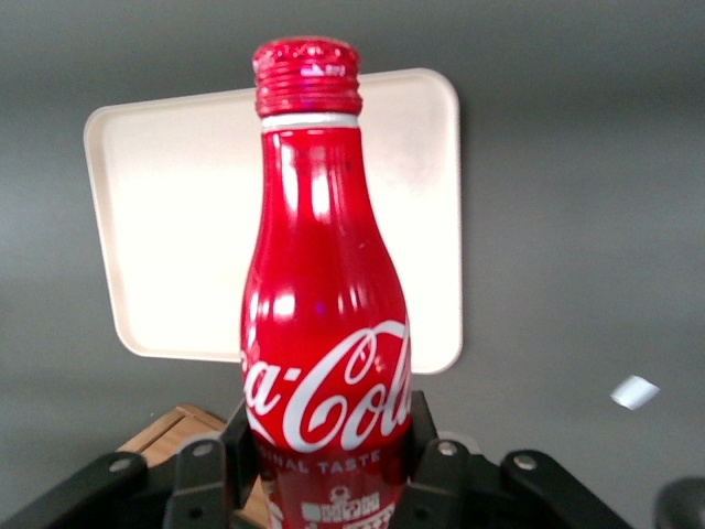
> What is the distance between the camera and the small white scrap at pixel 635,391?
Estimated at 14.1 inches.
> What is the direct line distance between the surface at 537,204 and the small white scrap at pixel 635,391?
Close to 7.1 inches.
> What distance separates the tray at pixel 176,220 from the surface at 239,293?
About 3.9 inches, straight-line.
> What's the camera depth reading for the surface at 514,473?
It's 3.8 inches away.
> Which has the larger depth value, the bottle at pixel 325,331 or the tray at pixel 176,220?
Probably the tray.
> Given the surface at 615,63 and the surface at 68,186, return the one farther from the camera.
The surface at 68,186 lies farther out.
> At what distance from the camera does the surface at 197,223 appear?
Its depth is about 16.9 inches.
